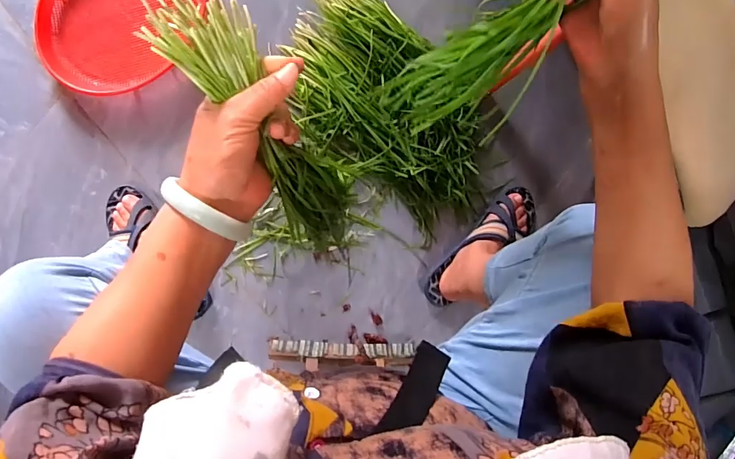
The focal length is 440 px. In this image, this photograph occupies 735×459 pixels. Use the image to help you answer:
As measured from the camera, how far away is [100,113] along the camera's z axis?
0.67 m

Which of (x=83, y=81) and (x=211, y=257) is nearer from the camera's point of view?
(x=211, y=257)

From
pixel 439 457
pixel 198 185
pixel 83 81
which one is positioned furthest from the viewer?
pixel 83 81

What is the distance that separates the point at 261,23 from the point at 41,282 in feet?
1.89

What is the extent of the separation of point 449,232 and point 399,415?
0.52 metres

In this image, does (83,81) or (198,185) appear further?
(83,81)

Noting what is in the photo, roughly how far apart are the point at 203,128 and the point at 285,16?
51.0cm

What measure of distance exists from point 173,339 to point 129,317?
1.75 inches

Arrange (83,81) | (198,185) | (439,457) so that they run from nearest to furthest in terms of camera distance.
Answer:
(439,457) < (198,185) < (83,81)

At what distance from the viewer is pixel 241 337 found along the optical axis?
0.75 metres

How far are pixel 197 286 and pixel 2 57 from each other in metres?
0.78

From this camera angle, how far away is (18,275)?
28.7cm

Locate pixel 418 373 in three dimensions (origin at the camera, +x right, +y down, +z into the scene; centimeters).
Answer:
(4.6, 11.6, 34.6)

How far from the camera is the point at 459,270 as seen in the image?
71.4 centimetres

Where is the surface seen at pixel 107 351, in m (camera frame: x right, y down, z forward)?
(-0.173, 0.091, 0.261)

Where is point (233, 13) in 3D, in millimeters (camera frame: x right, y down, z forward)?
(-95, -162, 293)

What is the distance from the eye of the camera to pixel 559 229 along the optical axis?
16.59 inches

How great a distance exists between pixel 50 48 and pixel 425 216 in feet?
2.49

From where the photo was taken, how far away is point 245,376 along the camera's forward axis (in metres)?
0.23

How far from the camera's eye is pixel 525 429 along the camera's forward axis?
345 mm

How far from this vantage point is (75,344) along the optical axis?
25.9 cm

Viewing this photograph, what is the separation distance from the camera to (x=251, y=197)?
31.8cm
